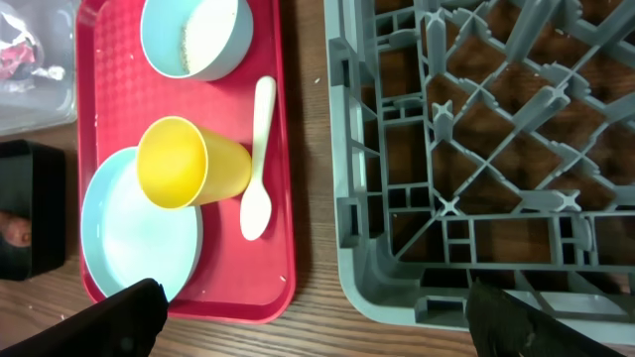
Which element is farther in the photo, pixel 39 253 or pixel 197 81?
pixel 39 253

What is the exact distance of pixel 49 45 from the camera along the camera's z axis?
17.33 inches

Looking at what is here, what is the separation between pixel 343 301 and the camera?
283 millimetres

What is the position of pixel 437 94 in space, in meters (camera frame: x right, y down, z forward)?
(0.098, -0.066, 0.256)

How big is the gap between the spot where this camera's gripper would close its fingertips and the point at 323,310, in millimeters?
213

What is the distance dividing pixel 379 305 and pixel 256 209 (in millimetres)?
166

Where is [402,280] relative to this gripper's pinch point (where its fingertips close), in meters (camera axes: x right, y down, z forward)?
(0.058, 0.033, 0.117)

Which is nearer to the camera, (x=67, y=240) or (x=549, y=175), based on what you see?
(x=549, y=175)

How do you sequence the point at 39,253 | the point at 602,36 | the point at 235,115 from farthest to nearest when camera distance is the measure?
the point at 39,253 → the point at 235,115 → the point at 602,36

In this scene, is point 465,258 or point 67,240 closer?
point 465,258

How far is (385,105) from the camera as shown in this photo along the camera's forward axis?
263 mm

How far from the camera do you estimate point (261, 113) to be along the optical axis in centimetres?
31.1

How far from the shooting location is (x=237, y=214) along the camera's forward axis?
0.328 meters

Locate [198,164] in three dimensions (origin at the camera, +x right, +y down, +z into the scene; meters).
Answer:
(-0.112, -0.013, 0.313)

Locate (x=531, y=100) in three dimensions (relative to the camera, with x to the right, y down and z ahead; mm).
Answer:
(119, -42, 176)

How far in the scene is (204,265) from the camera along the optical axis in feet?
1.121

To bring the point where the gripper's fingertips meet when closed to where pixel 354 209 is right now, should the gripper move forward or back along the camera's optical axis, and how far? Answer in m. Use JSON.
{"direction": "forward", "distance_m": 0.106}

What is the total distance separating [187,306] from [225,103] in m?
0.219

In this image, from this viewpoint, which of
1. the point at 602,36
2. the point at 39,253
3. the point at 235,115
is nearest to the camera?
the point at 602,36

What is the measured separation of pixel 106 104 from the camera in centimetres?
41.3

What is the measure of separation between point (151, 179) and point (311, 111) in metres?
0.153

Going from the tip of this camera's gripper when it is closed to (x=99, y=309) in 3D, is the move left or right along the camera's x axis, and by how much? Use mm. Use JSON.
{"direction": "left", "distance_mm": 47}

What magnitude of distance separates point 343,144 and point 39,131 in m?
0.514

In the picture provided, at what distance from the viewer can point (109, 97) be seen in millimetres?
412

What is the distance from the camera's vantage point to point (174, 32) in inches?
13.57

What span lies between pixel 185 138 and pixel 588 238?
0.308 metres

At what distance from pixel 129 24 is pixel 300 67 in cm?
25.4
